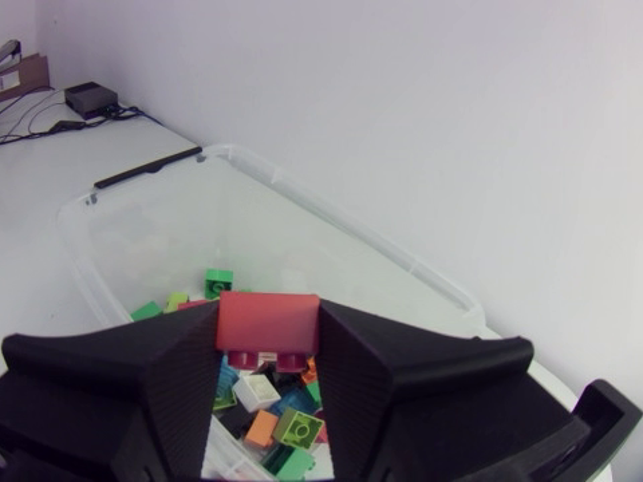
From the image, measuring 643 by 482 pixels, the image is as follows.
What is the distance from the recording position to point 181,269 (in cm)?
30.8

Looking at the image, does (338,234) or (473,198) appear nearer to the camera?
(338,234)

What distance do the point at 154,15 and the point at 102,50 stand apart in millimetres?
399

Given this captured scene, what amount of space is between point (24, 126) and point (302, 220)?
3.072 feet

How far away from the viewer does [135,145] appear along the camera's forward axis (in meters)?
0.564

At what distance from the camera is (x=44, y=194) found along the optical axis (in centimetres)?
37.9

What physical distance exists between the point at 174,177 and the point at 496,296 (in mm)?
474

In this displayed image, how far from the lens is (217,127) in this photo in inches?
22.70

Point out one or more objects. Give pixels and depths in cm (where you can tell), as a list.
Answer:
- clear plastic container (256,220)
- red duplo brick (265,326): 9.0 cm

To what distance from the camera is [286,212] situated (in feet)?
0.889

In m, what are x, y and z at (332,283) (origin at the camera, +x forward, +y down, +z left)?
(0.269, 0.037, -0.011)

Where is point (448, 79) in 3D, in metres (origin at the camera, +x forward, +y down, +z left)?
(0.328, -0.200, -0.171)

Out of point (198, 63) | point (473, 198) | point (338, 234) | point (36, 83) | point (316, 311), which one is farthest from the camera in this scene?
point (36, 83)

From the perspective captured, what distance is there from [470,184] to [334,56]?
264 mm

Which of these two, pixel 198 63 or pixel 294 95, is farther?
pixel 198 63

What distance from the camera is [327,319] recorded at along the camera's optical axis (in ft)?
0.277

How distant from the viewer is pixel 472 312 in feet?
0.654

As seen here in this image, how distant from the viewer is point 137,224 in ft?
0.752
